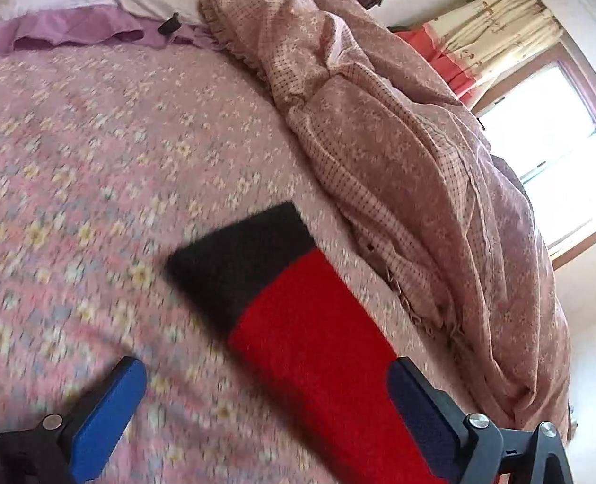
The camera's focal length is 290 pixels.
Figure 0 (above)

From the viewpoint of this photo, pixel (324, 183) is 24.7 centimeters away.
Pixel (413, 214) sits 22.0 centimeters from the camera.
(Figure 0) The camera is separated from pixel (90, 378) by 7.0 centimeters.
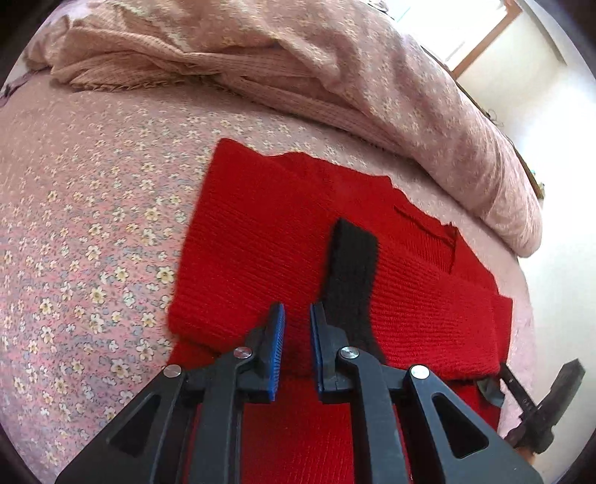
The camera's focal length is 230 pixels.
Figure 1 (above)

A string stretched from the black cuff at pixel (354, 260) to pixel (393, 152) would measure 20.4 centimeters.
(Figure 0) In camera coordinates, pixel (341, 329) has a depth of 14.8 centimeters.
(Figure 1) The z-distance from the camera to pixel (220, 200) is 14.0 centimeters.
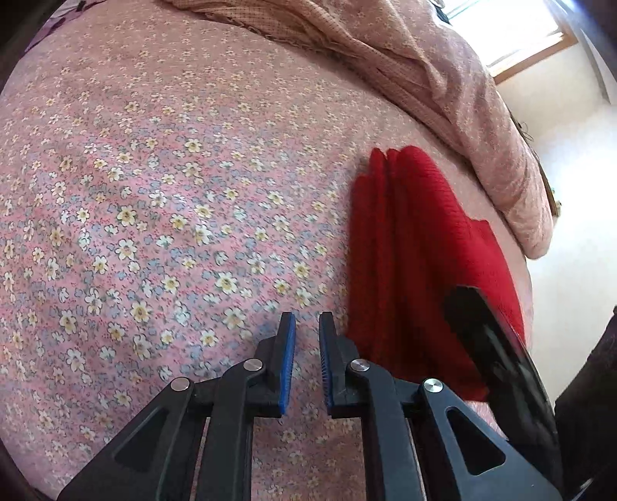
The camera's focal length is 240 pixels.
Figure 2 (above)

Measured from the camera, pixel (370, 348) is 12.3 centimeters away.
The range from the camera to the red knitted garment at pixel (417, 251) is 13.7 centimeters.
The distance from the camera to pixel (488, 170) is 34.7 centimeters.
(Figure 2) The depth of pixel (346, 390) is 6.4 centimeters.
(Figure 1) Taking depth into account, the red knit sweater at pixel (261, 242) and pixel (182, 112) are 16.2 centimeters apart.
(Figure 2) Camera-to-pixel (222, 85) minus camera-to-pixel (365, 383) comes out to 11.7 centimeters.
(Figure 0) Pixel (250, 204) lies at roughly 17.6 centimeters from the camera.
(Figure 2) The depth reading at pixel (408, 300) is 12.9 centimeters.
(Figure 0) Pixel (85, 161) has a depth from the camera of 10.5 centimeters.
